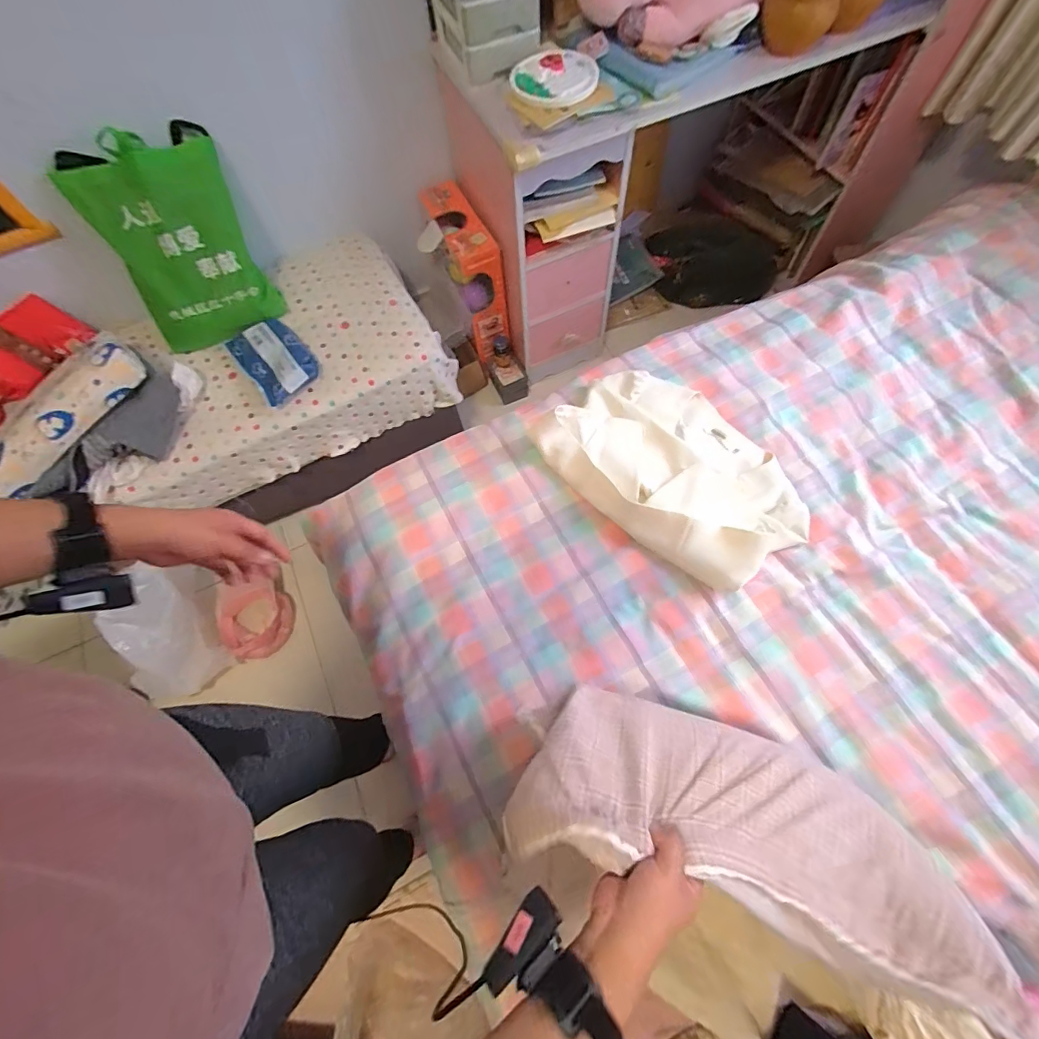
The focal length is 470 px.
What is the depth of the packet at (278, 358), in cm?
109.6
